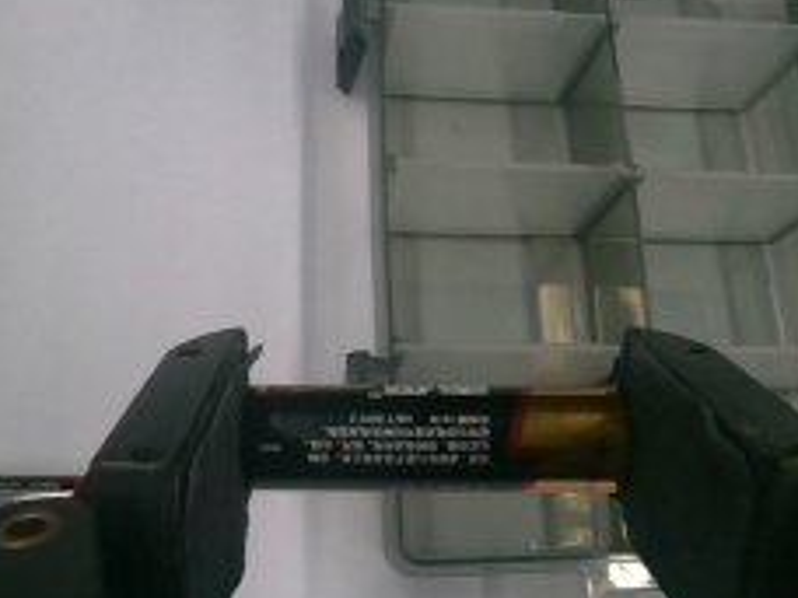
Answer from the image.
What's the physical length of the black-and-gold AA battery at x=376, y=435 (millimetres)? A rough figure will do. Answer in JSON.
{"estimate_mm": 42}
Before I do anything, I need to know how wide the black-and-gold AA battery at x=376, y=435 is. Answer in millimetres. A rough figure will do. Answer in JSON.
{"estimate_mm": 11}
